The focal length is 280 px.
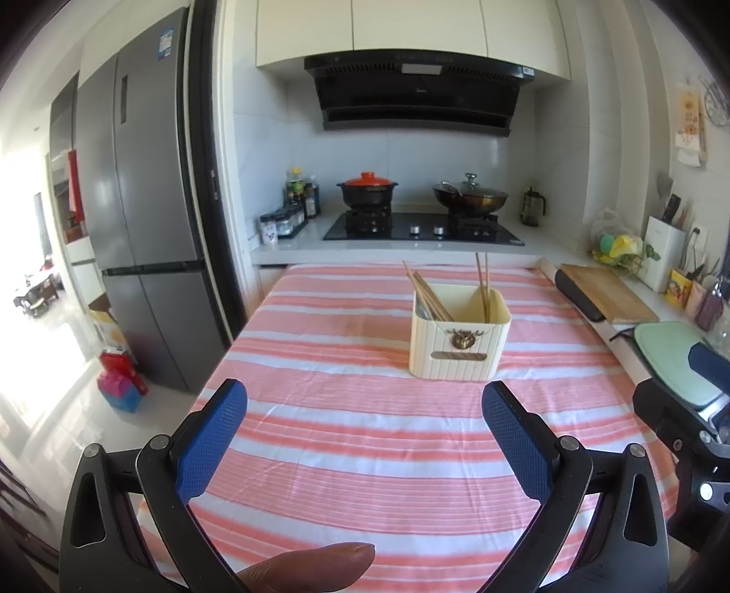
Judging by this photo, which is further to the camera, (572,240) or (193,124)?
(572,240)

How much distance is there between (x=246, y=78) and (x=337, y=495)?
1.182m

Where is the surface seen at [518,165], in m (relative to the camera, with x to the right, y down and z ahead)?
(0.799, -0.698, 1.156)

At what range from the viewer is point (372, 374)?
0.486m

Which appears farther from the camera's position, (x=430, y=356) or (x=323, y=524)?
(x=430, y=356)

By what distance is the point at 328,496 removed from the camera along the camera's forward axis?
0.957 ft

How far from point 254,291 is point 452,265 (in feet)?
2.272

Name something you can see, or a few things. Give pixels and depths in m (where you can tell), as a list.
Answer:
- red lid [368,181]: 1.027 m
- pink-and-white striped tablecloth [365,438]: 0.372 m
- fridge [141,218]: 0.830 m
- gas hob [422,226]
- lidded wok [470,196]: 0.920 m
- cream ribbed utensil holder [459,339]: 0.415 m

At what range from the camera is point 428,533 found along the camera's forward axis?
9.38 inches

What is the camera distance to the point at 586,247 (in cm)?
84.0

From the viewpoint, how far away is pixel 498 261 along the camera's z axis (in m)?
0.849

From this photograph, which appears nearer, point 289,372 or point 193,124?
point 289,372

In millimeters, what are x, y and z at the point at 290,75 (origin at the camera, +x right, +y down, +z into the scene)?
(-324, -1020, 931)

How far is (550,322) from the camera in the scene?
1.901 feet

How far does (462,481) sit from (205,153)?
100.1cm

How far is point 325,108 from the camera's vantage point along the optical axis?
101.9cm

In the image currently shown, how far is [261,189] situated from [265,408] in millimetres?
862

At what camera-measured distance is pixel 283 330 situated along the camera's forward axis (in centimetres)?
60.5
